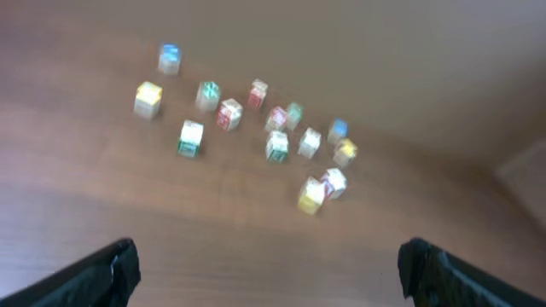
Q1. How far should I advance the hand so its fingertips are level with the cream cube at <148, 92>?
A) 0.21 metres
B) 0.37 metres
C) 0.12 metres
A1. B

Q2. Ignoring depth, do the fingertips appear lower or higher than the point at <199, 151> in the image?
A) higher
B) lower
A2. B

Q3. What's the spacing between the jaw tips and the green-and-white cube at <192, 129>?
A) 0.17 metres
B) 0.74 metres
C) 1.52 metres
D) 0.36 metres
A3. D

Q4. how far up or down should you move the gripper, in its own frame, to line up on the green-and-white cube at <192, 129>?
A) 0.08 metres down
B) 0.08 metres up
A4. A

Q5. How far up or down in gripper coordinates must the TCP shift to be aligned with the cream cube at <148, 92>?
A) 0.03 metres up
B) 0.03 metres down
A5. B

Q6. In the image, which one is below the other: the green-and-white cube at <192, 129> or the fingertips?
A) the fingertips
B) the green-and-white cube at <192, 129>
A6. A

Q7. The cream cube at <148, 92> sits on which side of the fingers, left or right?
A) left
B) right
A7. A

